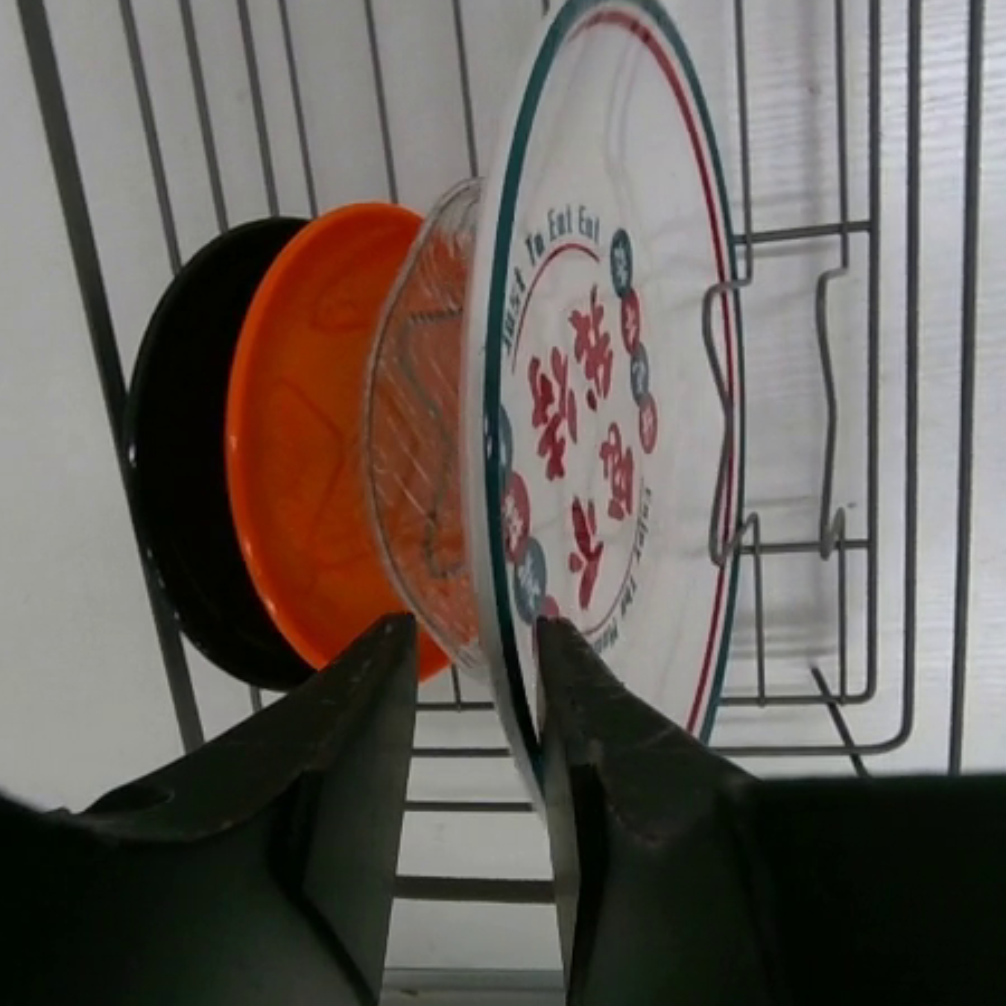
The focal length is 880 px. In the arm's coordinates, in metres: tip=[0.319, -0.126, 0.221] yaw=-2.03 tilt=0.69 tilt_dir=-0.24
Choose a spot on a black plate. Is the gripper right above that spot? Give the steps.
Black plate: at (191, 340)
Going straight down, the gripper lands at: (579, 466)
Gap right in the image ≈ -0.092 m
Gap up in the image ≈ 0.049 m
Image right, in the arm's axes = (cos(yaw), sin(yaw)) = (cos(-2.03), sin(-2.03)) = (-0.443, -0.896)
Image up, in the arm's axes = (-sin(yaw), cos(yaw)) = (0.896, -0.443)
Move = gap right × image right + gap up × image up = -0.092 × (-0.443, -0.896) + 0.049 × (0.896, -0.443) = (0.085, 0.061) m
Goal = tip + move = (0.319, -0.126) + (0.085, 0.061) = (0.404, -0.065) m
Distance to move = √(0.085² + 0.061²) = 0.105 m
Lined up (within 0.02 m)? 0.105 ≥ 0.02, so no
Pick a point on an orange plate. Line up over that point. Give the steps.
Orange plate: at (305, 340)
Going straight down, the gripper lands at: (579, 466)
Gap right in the image ≈ -0.064 m
Gap up in the image ≈ 0.049 m
Image right, in the arm's axes = (cos(yaw), sin(yaw)) = (cos(-2.03), sin(-2.03)) = (-0.443, -0.896)
Image up, in the arm's axes = (-sin(yaw), cos(yaw)) = (0.896, -0.443)
Move = gap right × image right + gap up × image up = -0.064 × (-0.443, -0.896) + 0.049 × (0.896, -0.443) = (0.072, 0.036) m
Goal = tip + move = (0.319, -0.126) + (0.072, 0.036) = (0.391, -0.090) m
Distance to move = √(0.072² + 0.036²) = 0.080 m
Lined up before moving (within 0.02 m)? 0.080 ≥ 0.02, so no
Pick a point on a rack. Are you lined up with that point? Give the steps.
Rack: at (837, 542)
Going straight down, the gripper lands at: (579, 466)
Gap right in the image ≈ 0.098 m
Gap up in the image ≈ -0.027 m
Image right, in the arm's axes = (cos(yaw), sin(yaw)) = (cos(-2.03), sin(-2.03)) = (-0.443, -0.896)
Image up, in the arm's axes = (-sin(yaw), cos(yaw)) = (0.896, -0.443)
Move = gap right × image right + gap up × image up = 0.098 × (-0.443, -0.896) + (-0.027) × (0.896, -0.443) = (-0.068, -0.076) m
Goal = tip + move = (0.319, -0.126) + (-0.068, -0.076) = (0.251, -0.202) m
Distance to move = √((-0.068)² + (-0.076)²) = 0.102 m
Lined up (within 0.02 m)? 0.102 ≥ 0.02, so no
